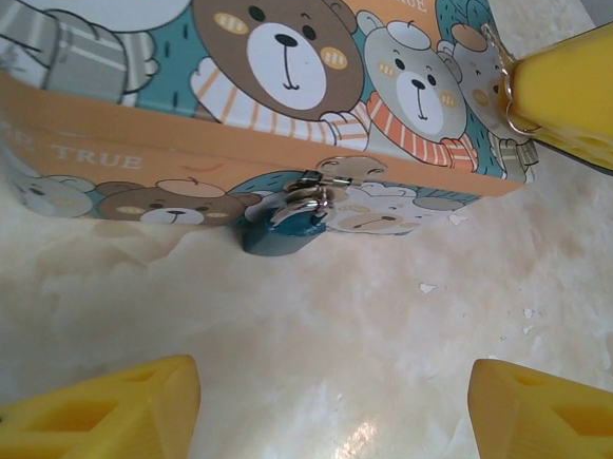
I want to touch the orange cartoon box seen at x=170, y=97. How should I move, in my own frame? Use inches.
Left: 1.3 inches, up: 2.3 inches, forward: 0.7 inches
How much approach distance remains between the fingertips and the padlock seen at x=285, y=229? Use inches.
2.3 inches
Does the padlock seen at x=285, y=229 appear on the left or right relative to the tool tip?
Left
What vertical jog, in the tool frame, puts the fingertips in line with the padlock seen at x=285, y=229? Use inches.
Up: 0.4 inches
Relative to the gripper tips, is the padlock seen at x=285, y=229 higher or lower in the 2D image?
Higher
